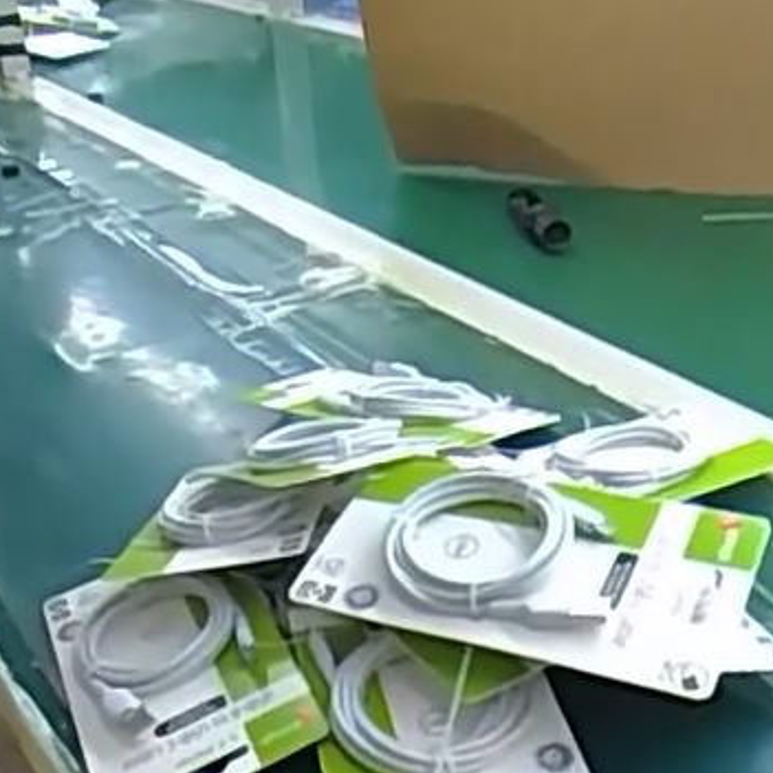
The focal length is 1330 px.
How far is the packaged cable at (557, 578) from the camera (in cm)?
56.3
